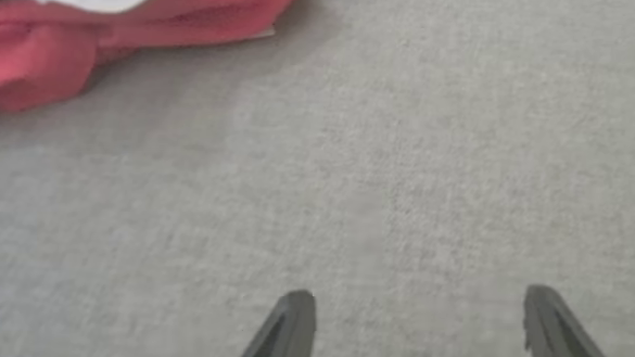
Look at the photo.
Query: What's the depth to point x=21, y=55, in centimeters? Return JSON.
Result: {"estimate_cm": 18.9}
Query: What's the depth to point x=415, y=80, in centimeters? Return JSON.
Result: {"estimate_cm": 20.3}
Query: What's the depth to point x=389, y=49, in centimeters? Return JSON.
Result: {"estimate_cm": 22.0}
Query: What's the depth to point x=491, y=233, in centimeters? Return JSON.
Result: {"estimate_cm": 14.9}
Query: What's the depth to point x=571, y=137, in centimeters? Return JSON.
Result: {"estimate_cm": 17.6}
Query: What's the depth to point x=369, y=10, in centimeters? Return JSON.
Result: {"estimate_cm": 24.4}
